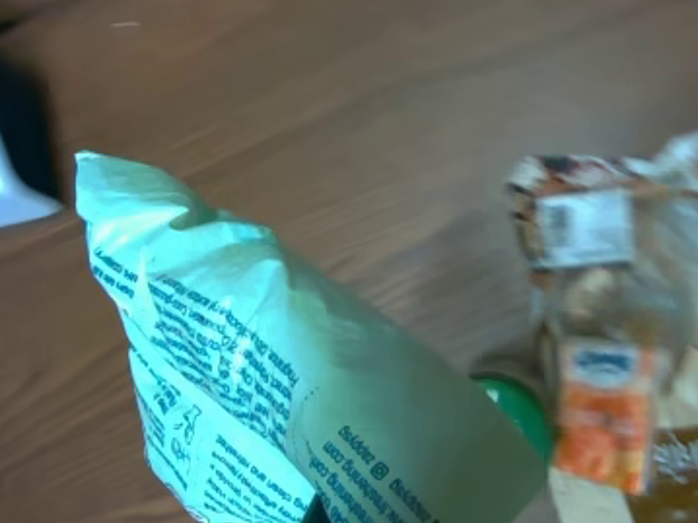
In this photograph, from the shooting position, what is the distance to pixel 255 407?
9.3 centimetres

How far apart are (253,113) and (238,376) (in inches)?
14.80

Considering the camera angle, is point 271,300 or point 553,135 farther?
point 553,135

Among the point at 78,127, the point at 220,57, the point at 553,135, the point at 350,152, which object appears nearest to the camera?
the point at 553,135

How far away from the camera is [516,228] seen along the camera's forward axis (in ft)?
1.269

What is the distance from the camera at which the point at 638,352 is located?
1.011ft

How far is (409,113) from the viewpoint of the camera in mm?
413

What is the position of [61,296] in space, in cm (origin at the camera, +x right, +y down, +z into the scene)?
(-21.3, 2.7, 49.2)

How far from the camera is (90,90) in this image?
490 millimetres

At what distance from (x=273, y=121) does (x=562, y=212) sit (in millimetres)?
214

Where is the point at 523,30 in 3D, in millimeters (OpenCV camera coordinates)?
(110, -145, 391)

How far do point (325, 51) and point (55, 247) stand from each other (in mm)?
250

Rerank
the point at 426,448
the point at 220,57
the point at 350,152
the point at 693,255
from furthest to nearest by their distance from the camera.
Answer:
the point at 220,57, the point at 350,152, the point at 693,255, the point at 426,448

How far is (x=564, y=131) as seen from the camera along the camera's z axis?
38.1 centimetres

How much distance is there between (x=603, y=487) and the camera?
13.26 inches

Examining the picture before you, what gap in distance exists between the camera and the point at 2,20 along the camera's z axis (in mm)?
506

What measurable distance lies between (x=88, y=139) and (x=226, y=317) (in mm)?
441

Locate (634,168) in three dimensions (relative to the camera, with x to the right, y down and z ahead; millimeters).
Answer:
(154, -50, 327)

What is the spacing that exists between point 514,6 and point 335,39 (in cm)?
11.9

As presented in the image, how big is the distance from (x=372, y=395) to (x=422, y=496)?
0.015 metres

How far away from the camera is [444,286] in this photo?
401mm

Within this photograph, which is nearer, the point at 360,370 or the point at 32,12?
the point at 360,370

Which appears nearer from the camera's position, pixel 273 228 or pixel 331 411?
pixel 331 411
